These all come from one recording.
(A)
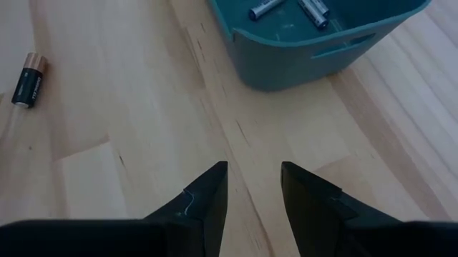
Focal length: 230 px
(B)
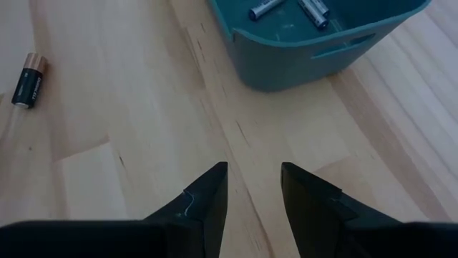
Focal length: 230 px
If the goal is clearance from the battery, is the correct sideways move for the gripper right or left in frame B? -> right
